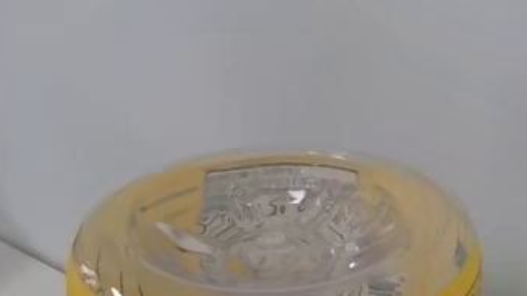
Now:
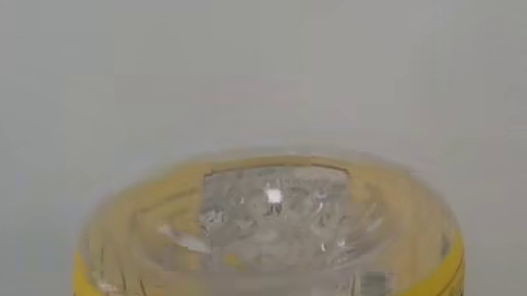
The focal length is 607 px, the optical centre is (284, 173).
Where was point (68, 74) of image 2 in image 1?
out of view
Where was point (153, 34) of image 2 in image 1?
out of view
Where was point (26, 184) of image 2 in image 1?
[390, 54]
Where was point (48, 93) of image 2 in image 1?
out of view
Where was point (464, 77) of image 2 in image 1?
out of view
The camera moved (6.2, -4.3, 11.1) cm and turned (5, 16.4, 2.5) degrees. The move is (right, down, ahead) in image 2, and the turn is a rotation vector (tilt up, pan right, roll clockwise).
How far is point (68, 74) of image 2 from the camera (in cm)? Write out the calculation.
In image 1: out of view, so can't triangulate
Estimated depth ≈ 21.6 cm
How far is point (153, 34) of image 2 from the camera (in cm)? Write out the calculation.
In image 1: out of view, so can't triangulate
Estimated depth ≈ 19.7 cm
